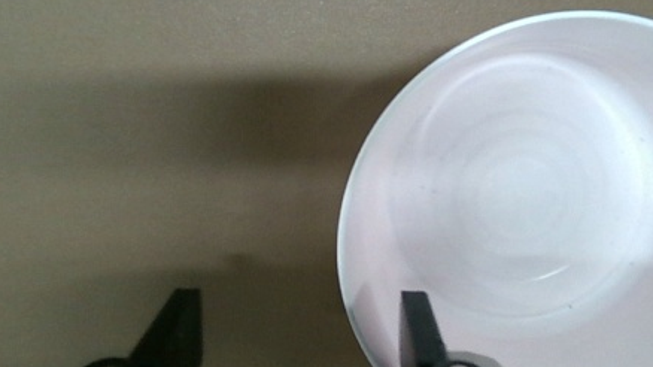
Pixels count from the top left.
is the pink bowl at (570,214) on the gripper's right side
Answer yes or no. yes
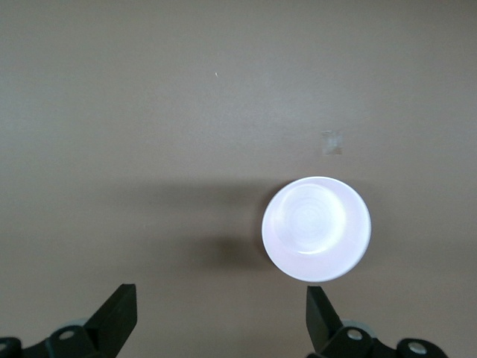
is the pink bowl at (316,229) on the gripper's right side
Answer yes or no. yes
